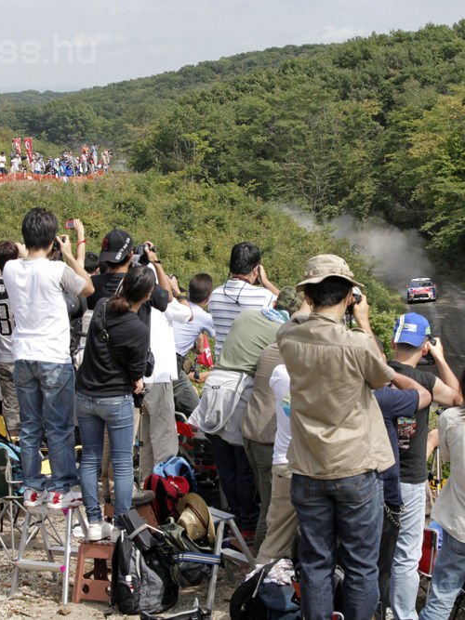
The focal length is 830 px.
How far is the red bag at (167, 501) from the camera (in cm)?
526.2
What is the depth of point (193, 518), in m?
4.891
